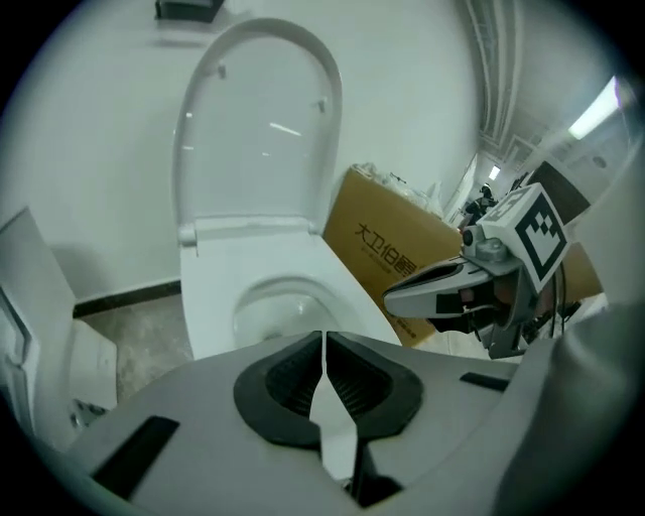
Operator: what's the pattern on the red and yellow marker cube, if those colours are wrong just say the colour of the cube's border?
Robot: white
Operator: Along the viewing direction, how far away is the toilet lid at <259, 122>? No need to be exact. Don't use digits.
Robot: Twenty-six centimetres.
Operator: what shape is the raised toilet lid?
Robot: it's a long oval with a rounded top.
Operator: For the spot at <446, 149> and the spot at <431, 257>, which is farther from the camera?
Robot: The spot at <446, 149>.
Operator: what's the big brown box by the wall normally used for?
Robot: it's a cardboard box, used for packing and shipping things.
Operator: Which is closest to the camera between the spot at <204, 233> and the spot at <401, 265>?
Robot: The spot at <204, 233>.
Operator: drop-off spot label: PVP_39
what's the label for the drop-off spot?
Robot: it's PVP_39
